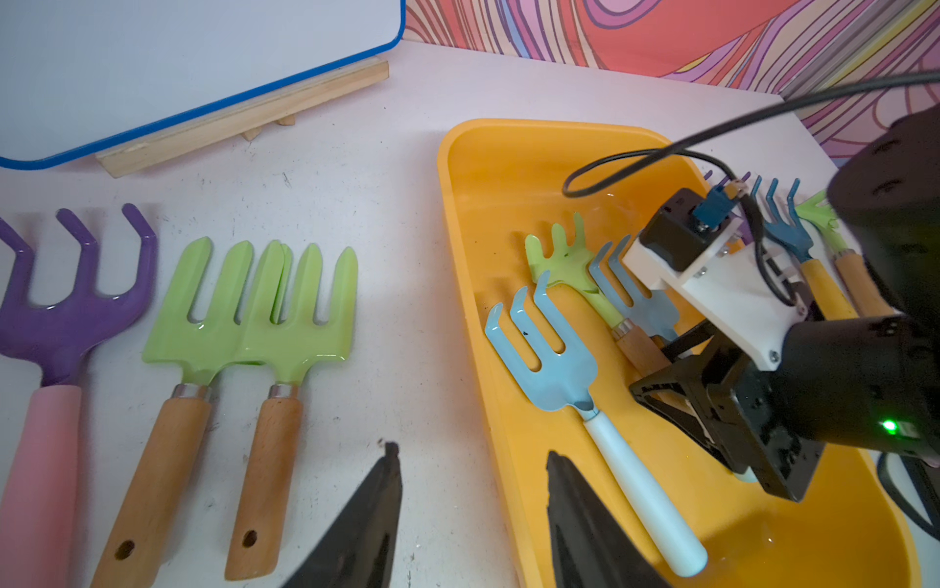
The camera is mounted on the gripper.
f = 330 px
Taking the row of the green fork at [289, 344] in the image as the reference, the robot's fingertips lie below it.
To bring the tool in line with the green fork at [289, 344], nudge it left.
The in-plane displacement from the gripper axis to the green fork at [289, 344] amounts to 12 cm to the left and 4 cm down.
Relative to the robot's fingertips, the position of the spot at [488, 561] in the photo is lower.
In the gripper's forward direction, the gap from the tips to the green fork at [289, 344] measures 12 cm.
